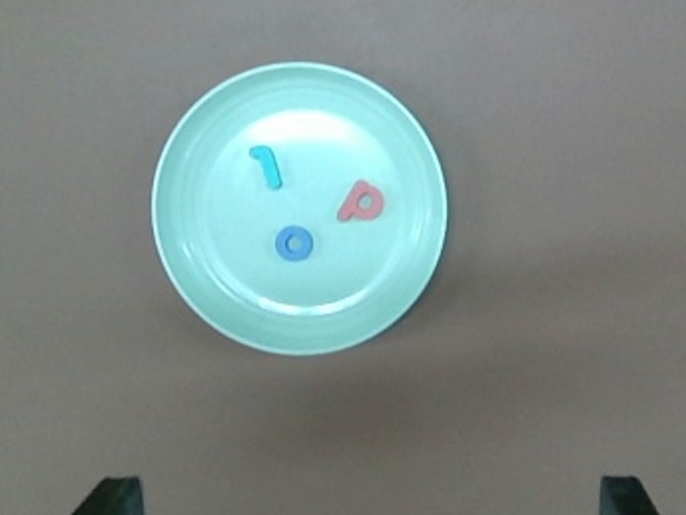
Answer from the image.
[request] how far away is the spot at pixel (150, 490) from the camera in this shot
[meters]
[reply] 0.585m
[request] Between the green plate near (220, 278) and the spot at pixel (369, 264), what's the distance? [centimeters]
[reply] 10.3cm
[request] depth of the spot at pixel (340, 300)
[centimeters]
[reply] 54.7cm
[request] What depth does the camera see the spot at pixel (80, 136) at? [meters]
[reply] 0.549m
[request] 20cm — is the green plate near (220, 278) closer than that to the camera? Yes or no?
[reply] no
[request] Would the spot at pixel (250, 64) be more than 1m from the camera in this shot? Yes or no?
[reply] no
